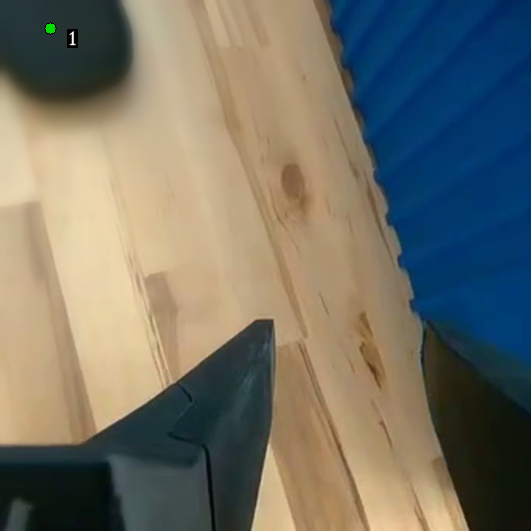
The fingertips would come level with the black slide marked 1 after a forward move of 22.2 cm.
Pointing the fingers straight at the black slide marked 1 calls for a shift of 15.7 cm to the left and 7.6 cm up.
